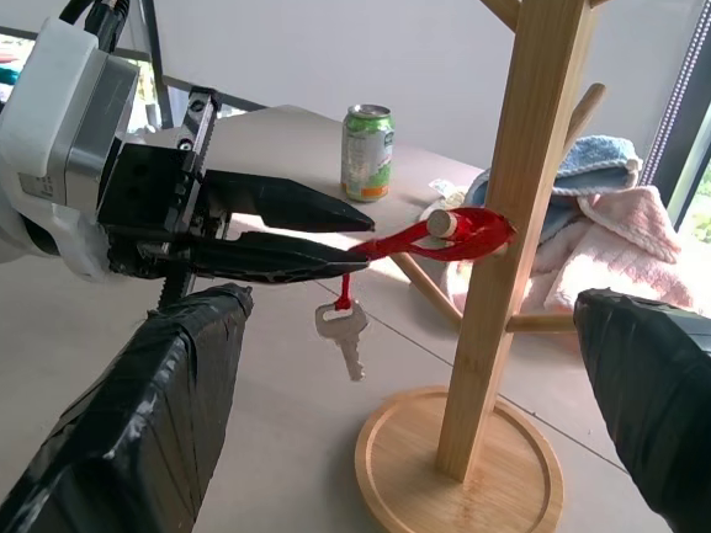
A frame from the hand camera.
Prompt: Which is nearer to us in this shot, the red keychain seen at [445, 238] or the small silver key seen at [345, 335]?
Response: The red keychain.

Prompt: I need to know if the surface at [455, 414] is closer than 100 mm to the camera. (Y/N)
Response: N.

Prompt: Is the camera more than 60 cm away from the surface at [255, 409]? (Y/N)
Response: N.

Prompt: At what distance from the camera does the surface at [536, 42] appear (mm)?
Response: About 155 mm.

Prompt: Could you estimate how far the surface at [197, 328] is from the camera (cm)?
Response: About 7.6 cm.

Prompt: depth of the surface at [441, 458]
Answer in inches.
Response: About 11.2 in.

